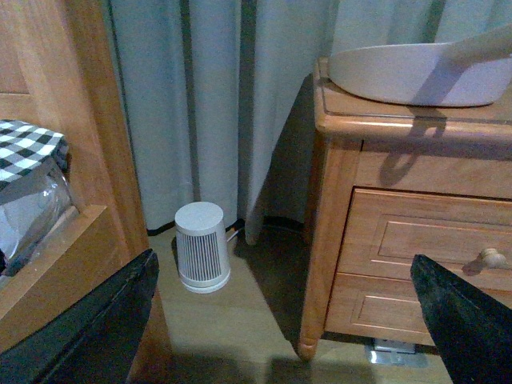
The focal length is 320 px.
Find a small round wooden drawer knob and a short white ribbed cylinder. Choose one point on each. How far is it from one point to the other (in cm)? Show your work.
Small round wooden drawer knob: at (493, 258), depth ≈ 40.4 cm
Short white ribbed cylinder: at (202, 243), depth ≈ 72.5 cm
Offset in the image plane ≈ 42.3 cm
Depth offset = 72.5 - 40.4 = 32.1 cm
Distance = √(offset in the image plane² + depth offset²) = √(42.3² + 32.1²) = 53.1 cm
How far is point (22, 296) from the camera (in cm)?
25.1
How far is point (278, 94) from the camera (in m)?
0.73
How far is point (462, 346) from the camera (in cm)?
8.0
